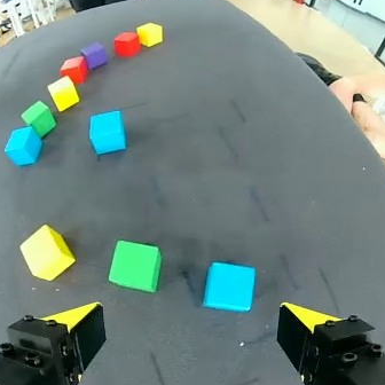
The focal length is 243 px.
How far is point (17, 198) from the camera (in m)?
0.20
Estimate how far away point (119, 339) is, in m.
0.17
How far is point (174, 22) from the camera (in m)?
0.35
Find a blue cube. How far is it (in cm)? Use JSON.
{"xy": [228, 287], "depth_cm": 15.8}
